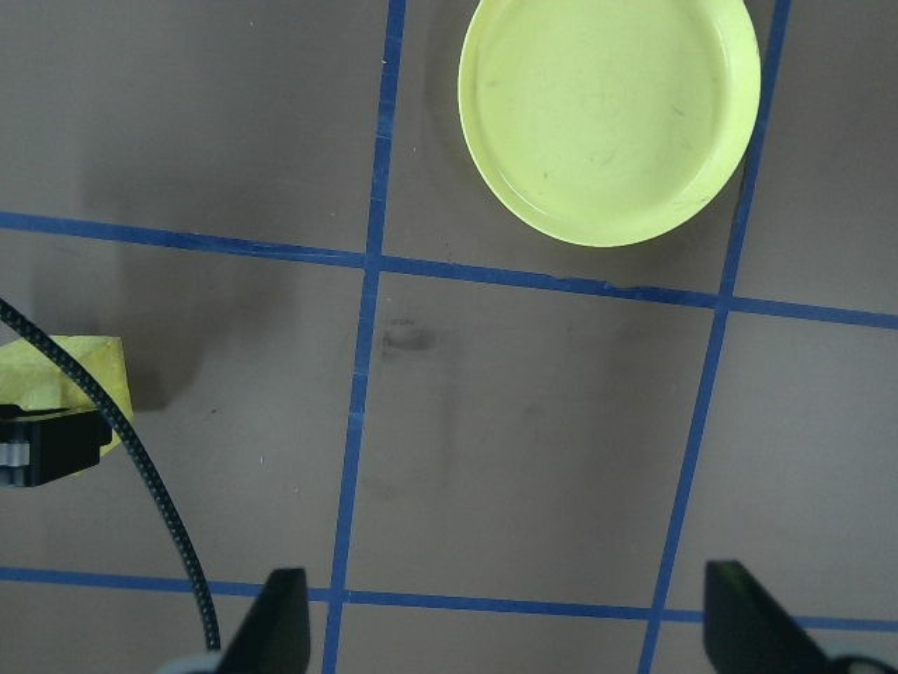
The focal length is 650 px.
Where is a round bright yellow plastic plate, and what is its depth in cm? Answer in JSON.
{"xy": [609, 111], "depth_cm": 40.2}
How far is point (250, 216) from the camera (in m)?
0.401
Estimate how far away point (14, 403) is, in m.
0.322
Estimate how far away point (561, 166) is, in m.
0.405
